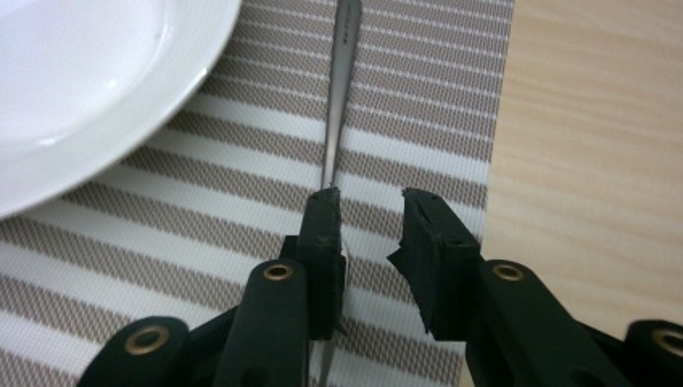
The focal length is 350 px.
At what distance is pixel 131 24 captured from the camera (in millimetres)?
178

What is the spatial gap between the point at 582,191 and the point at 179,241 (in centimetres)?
17.0

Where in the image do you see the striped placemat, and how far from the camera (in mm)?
(419, 104), 166 mm

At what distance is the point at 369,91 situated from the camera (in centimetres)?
17.0

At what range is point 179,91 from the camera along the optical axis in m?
0.13

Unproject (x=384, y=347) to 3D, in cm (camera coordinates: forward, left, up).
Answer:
(12.6, -1.6, -5.6)

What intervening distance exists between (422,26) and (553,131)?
85 millimetres

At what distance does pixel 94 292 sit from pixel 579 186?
0.20 meters

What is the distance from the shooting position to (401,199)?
0.486 feet

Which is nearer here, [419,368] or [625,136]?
[419,368]

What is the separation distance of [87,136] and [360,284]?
0.12 meters

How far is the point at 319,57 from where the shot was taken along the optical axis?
0.583ft

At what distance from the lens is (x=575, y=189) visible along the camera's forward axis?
0.15 m

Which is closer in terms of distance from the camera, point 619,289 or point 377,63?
point 619,289

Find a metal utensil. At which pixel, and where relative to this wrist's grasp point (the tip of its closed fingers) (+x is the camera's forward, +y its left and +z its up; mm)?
(337, 97), offset (53, 10, 52)

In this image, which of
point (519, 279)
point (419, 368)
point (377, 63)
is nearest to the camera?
point (519, 279)

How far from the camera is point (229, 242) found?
14.2 centimetres

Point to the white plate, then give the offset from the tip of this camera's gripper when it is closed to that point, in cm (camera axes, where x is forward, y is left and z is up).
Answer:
(73,89), offset (5.1, 13.5, 5.5)

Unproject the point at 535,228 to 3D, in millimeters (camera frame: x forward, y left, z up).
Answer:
(143, -80, -14)

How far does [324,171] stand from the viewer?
15.3 centimetres
